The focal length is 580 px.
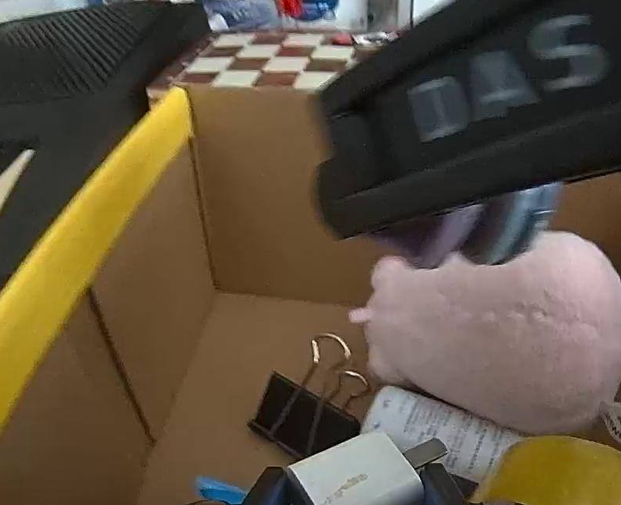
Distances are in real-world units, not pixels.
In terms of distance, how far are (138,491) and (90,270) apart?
10.2 cm

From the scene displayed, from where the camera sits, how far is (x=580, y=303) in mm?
181

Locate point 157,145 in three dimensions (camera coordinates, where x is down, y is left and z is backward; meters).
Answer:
(-0.042, 0.058, -0.216)

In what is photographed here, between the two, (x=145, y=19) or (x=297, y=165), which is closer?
(x=297, y=165)

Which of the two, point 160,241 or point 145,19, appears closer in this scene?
point 160,241

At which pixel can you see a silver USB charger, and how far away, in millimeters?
[358,491], 122 millimeters

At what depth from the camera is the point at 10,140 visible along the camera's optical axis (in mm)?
430

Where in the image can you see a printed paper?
(447, 429)

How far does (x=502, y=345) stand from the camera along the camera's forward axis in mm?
186

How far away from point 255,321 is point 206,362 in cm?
3.4

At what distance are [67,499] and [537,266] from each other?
0.176 meters

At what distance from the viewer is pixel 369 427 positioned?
0.210 metres

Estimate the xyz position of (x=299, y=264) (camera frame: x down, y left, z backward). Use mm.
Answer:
(6, 5, -283)

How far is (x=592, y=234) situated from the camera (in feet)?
0.763

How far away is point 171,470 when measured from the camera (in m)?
0.226

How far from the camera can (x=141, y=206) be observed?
209 millimetres

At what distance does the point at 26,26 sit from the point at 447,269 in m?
0.564

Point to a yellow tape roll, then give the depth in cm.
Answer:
[599, 487], 12.6 cm

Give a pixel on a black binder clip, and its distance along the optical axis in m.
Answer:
(307, 405), 0.228 m

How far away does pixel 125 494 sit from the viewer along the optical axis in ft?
0.679

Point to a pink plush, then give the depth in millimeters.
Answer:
(502,327), 187 millimeters

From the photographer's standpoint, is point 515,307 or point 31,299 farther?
point 515,307
